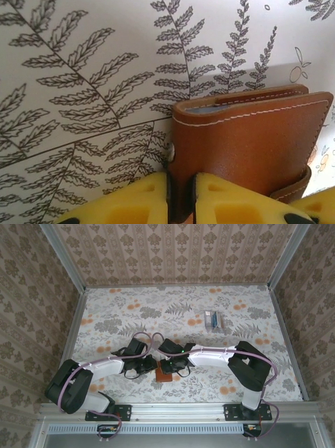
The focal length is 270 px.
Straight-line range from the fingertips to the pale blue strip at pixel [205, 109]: 0.03 m.
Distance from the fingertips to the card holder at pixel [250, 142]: 0.03 m.
